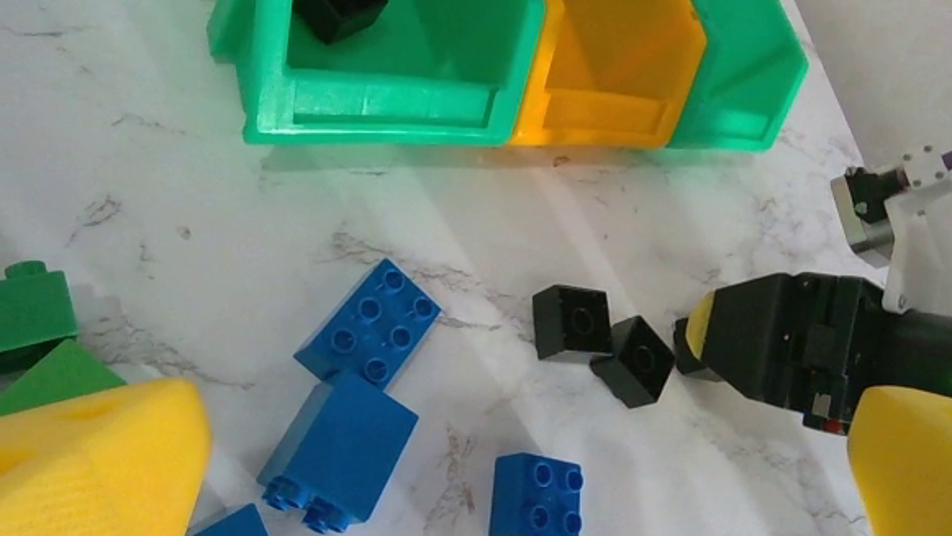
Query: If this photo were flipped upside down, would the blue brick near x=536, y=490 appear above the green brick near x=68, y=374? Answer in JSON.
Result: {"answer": "yes"}
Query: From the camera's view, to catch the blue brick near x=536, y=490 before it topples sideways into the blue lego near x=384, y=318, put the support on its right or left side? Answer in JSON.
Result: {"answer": "left"}
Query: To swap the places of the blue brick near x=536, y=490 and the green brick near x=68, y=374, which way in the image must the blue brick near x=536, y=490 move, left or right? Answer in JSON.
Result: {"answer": "left"}
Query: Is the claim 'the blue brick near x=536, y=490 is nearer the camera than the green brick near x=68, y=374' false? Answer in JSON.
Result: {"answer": "yes"}
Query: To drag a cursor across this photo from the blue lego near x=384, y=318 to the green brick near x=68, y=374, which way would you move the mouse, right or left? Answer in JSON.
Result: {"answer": "left"}
